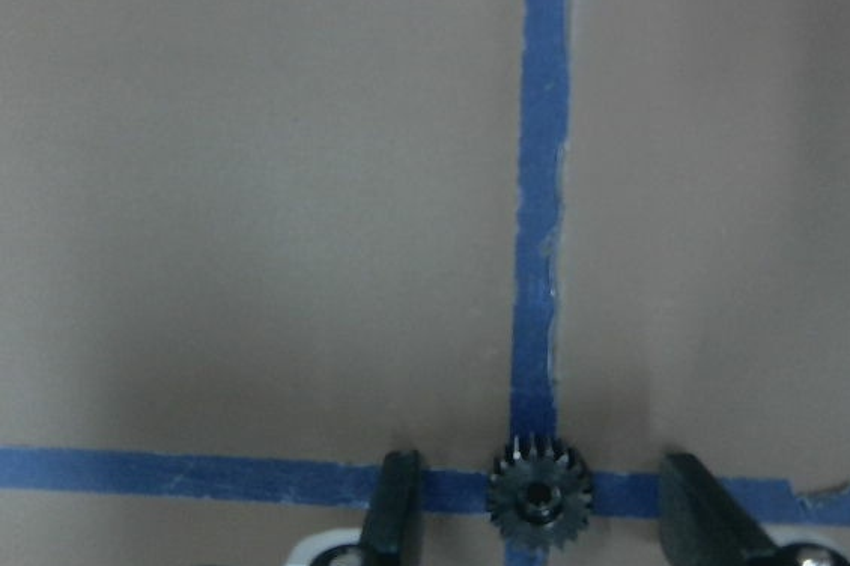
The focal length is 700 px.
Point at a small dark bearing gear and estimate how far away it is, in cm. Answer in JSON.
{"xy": [539, 485], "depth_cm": 14.4}
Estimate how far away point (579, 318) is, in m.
0.146
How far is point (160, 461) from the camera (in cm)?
15.3
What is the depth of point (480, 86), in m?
0.143
